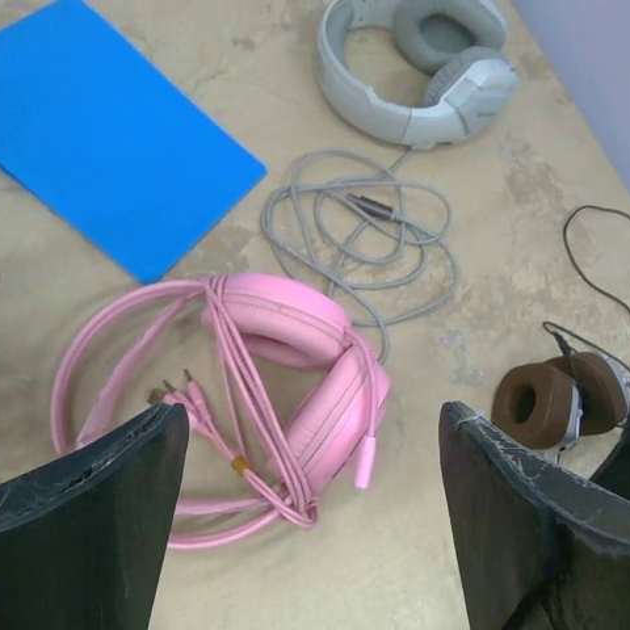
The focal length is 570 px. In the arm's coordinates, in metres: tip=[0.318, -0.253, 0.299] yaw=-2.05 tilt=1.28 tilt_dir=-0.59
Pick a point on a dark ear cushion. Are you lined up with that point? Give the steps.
Dark ear cushion: pixel (532, 400)
Where the gripper would land if lowered straight down: (196, 507)
Gap right in the image ≈ 0.277 m
Gap up in the image ≈ 0.099 m
Image right, in the arm's axes = (cos(yaw), sin(yaw)) = (cos(-2.05), sin(-2.05)) = (-0.461, -0.887)
Image up, in the arm's axes = (-sin(yaw), cos(yaw)) = (0.887, -0.461)
Move = gap right · image right + gap up · image up = 0.277 · (-0.461, -0.887) + 0.099 · (0.887, -0.461) = (-0.040, -0.291) m
New position = tip + move = (0.318, -0.253) + (-0.040, -0.291) = (0.278, -0.544) m
Length of the move = √((-0.040)² + (-0.291)²) = 0.294 m
Lined up (within 0.02 m)? 0.294 ≥ 0.02, so no
